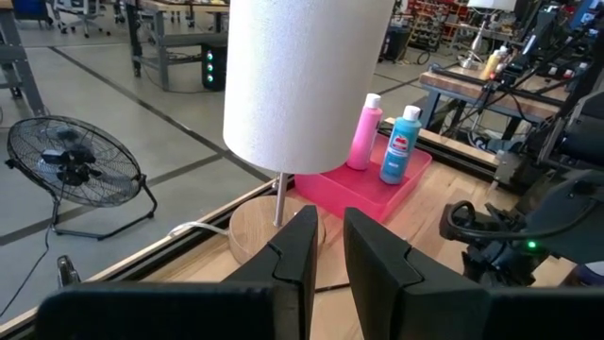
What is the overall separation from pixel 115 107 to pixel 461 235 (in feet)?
11.21

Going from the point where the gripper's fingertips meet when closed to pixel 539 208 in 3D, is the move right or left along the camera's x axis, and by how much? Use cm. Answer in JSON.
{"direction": "right", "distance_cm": 20.1}

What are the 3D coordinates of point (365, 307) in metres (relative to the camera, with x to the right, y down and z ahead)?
(0.016, 0.036, 0.081)

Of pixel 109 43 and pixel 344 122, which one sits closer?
pixel 344 122

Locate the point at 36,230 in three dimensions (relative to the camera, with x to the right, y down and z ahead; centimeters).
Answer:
(-139.8, 30.5, 157.8)

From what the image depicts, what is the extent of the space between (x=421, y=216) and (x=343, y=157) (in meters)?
0.30

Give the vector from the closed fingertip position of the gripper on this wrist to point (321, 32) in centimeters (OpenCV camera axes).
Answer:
(0.4, -13.4, 14.0)

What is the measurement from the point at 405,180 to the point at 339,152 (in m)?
0.38

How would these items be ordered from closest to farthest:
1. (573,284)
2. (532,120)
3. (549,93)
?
(573,284) → (532,120) → (549,93)

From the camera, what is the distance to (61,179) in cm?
146.3

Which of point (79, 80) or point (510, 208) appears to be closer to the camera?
point (510, 208)

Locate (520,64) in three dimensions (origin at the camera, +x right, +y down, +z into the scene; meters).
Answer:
(1.153, -0.574, 1.608)

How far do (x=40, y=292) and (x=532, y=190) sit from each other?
1.75 meters

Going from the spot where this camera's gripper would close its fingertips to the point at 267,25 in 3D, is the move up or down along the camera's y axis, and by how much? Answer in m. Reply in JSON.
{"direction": "up", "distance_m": 0.140}

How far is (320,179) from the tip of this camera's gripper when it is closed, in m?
0.42

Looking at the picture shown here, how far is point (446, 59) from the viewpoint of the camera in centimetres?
521.6

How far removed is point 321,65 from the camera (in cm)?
26.5

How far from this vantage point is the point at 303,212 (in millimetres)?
99

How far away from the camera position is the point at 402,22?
5.34 m

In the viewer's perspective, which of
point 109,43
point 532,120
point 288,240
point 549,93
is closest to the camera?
point 288,240

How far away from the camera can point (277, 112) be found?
11.19 inches

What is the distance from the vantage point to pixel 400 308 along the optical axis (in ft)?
0.19

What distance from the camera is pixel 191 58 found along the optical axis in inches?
150.04

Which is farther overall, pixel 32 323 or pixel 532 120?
pixel 532 120

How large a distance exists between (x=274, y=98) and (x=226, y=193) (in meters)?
1.85

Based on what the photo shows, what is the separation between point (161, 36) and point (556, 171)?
3823mm

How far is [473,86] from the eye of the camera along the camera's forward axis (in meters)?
1.65
